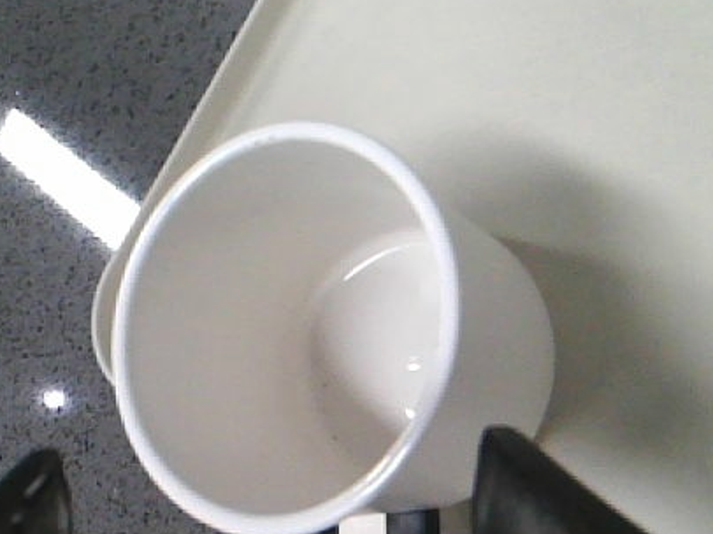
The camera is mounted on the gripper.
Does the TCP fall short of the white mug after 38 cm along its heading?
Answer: no
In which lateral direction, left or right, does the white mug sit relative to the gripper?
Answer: right
